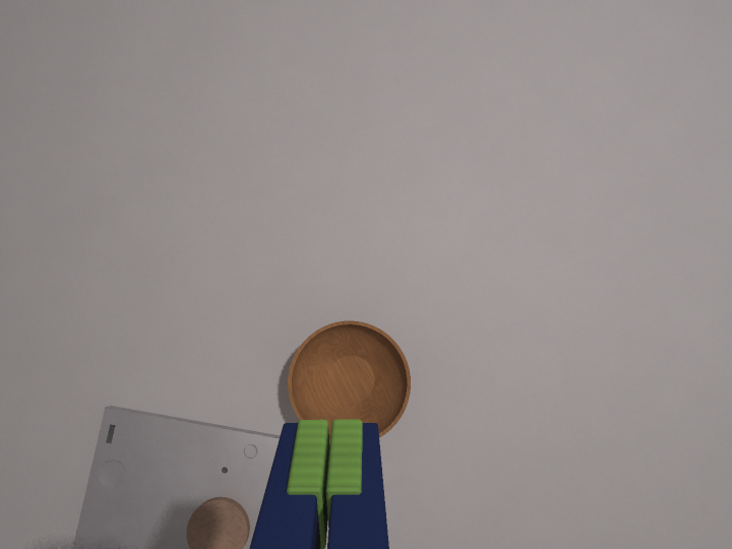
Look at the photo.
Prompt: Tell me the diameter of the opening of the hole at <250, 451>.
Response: roughly 1.0 cm

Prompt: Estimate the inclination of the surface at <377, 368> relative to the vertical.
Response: roughly 51°

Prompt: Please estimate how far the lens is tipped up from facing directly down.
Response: roughly 8°

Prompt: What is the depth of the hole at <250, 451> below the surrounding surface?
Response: roughly 0.4 cm

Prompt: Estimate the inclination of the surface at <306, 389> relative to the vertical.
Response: roughly 40°

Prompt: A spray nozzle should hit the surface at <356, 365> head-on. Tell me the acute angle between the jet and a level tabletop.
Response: roughly 90°

